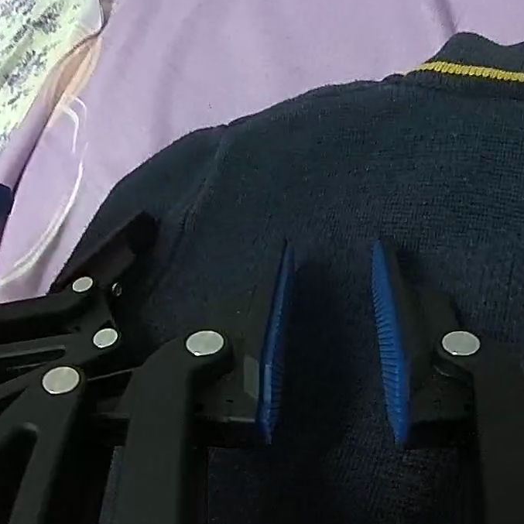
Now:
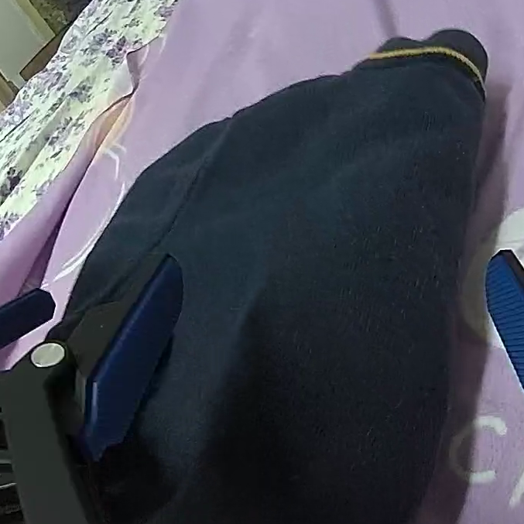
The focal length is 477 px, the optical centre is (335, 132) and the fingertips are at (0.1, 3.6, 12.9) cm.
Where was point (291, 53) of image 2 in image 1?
[298, 6]
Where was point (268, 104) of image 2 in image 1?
[287, 114]
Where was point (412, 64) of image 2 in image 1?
[499, 97]
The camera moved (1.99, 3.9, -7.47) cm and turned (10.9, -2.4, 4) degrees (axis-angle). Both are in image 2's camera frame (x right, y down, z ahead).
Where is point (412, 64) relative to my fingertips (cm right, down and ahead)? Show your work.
Same point in image 1: (499, 97)
Lens distortion: small
Corrected for the turn = (499, 97) rotated by (-10.9, 2.4, -4) degrees = (522, 176)
Parallax in y = 176 - 64 = 112 px
Pixels from centre = 176 - 132 = 44 px
Depth = (focal length * move down - pixels from centre * move ahead) / parallax = (477 * 3.9 - 44 * (-7.47)) / 112 = (1860.3 - (-328.68)) / 112 = 2188.98 / 112 = 19.5 cm
Right of the camera = (x - centre x) * depth / focal length = (412 - 335) * 19.5 / 477 = 3.1 cm
Down from the camera = (y - centre y) * depth / focal length = (64 - 132) * 19.5 / 477 = -2.8 cm
Offset = (right, down, depth) - fingertips = (3.1, -2.8, 19.5) - (0.1, 3.6, 12.9) = (3.0, -6.4, 6.6) cm
Between the fingers? no
